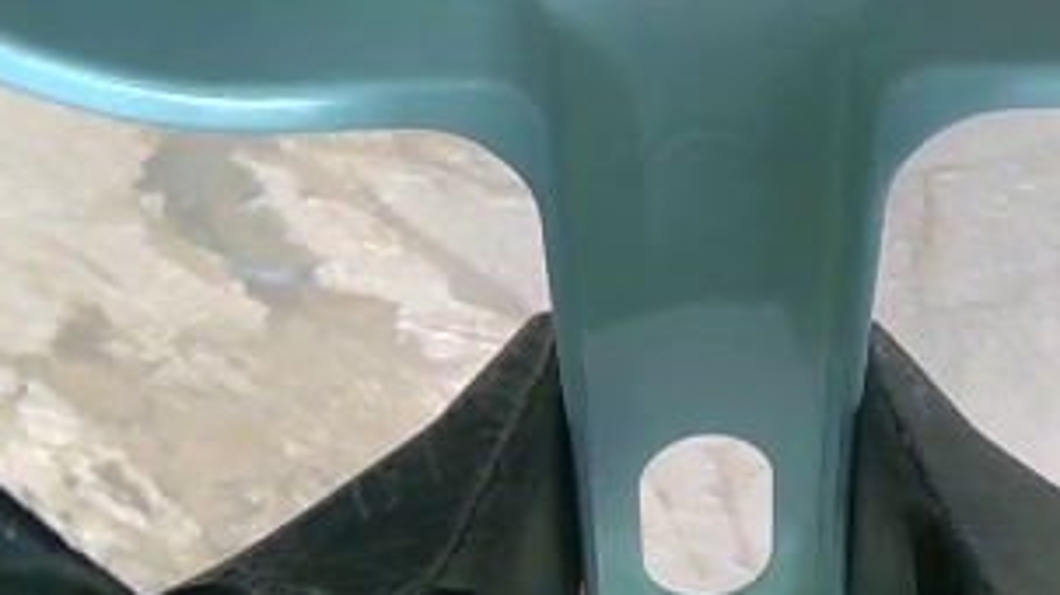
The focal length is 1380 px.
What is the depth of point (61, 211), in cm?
20.0
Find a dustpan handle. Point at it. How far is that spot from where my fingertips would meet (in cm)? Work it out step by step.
Where the fingertips would meet: pixel (714, 348), depth ~ 14.9 cm
Dustpan handle: pixel (711, 194), depth ~ 10.9 cm
Forward = object depth - fingertip depth = 10.9 - 14.9 = -4.0 cm
Right of the fingertips ~ 0.0 cm
Down from the fingertips ~ -1.7 cm
Straight-line distance = sqrt(forward**2 + right**2 + down**2) = sqrt((-4.0)**2 + 0.0**2 + (-1.7)**2) = 4.3 cm
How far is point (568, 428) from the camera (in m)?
0.116
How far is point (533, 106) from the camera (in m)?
0.102
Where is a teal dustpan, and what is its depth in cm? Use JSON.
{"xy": [711, 92], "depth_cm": 10.6}
